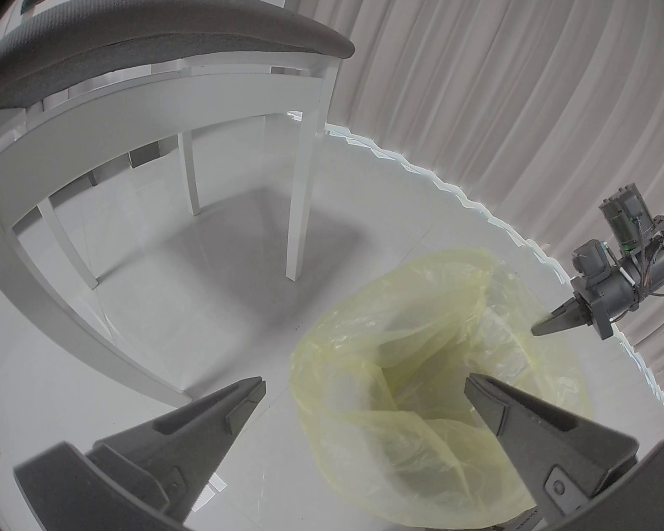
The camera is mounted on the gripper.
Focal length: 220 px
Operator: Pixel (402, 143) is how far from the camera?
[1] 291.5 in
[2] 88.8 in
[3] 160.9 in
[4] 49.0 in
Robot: [4] 49.0 in
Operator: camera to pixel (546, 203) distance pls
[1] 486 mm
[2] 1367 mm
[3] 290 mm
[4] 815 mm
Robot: [4] 815 mm
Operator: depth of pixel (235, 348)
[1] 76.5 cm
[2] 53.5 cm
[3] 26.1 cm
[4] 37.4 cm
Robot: [4] 37.4 cm
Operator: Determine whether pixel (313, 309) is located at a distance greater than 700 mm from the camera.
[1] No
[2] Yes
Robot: [1] No
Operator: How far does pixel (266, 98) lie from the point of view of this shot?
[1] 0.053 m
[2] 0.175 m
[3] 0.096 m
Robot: [2] 0.175 m
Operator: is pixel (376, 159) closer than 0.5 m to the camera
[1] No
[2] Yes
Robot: [1] No
